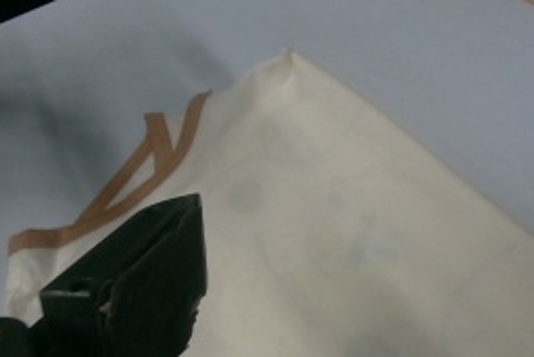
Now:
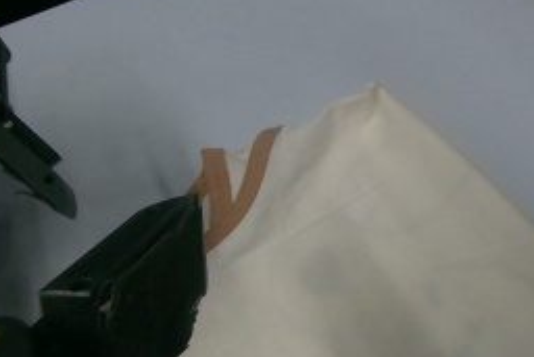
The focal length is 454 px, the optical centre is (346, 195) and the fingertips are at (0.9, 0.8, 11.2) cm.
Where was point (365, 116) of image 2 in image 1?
[282, 76]
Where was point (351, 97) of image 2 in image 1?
[269, 61]
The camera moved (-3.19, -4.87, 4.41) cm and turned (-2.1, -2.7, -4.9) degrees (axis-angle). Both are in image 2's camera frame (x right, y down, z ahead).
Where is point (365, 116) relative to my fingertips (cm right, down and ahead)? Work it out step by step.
Same point in image 1: (282, 76)
Lens distortion: small
Without the rotation = (282, 76) rotated by (2.1, 2.7, 4.9) degrees = (314, 55)
Disparity in y = 55 - 116 = -61 px
Pixels from centre = 55 - 195 = -140 px
Depth = (focal length * move down - pixels from centre * move ahead) / disparity = (454 * (-4.87) - (-140) * 4.41) / (-61) = (-2210.98 - (-617.4)) / (-61) = -1593.58 / (-61) = 26.1 cm
Right of the camera = (x - centre x) * depth / focal length = (365 - 346) * 26.1 / 454 = 1.1 cm
Down from the camera = (y - centre y) * depth / focal length = (116 - 195) * 26.1 / 454 = -4.5 cm
From the fingertips = (right, down, depth) - fingertips = (1.1, -4.5, 26.1) - (0.9, 0.8, 11.2) = (0.2, -5.3, 14.9) cm
If I closed now, would that point be between the fingertips? no
